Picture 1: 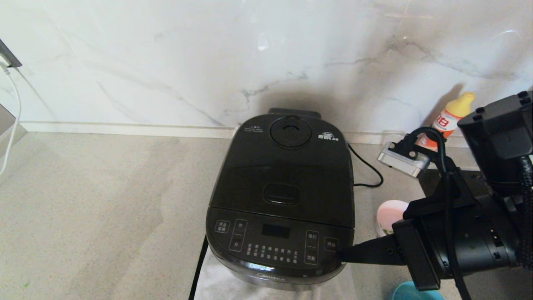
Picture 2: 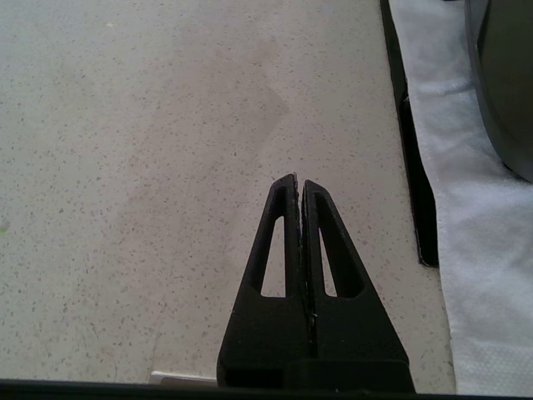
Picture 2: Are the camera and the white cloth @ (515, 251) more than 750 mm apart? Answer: Nope.
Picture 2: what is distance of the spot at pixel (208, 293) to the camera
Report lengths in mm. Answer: The photo places the spot at pixel (208, 293) at a depth of 305 mm.
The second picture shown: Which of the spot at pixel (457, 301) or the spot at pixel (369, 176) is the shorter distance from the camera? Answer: In the depth comparison of the spot at pixel (457, 301) and the spot at pixel (369, 176), the closer one is the spot at pixel (457, 301).
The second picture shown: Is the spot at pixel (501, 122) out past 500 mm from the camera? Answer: Nope.
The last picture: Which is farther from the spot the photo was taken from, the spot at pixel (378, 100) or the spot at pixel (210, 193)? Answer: Given the spot at pixel (378, 100) and the spot at pixel (210, 193), the farther one from the lens is the spot at pixel (378, 100).
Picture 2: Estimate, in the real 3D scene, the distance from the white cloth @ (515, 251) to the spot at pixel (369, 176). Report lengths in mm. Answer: From the white cloth @ (515, 251) to the spot at pixel (369, 176) it is 140 mm.
